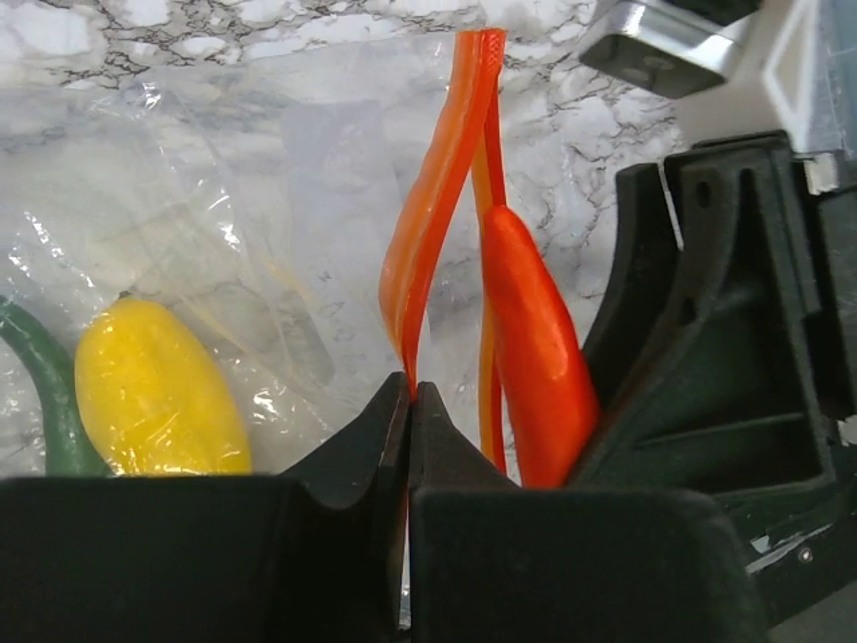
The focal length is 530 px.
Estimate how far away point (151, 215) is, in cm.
27.3
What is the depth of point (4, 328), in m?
0.257
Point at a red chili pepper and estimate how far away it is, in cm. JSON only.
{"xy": [552, 401], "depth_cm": 17.0}
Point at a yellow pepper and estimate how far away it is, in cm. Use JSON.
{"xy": [158, 411], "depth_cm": 23.2}
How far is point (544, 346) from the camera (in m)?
0.167
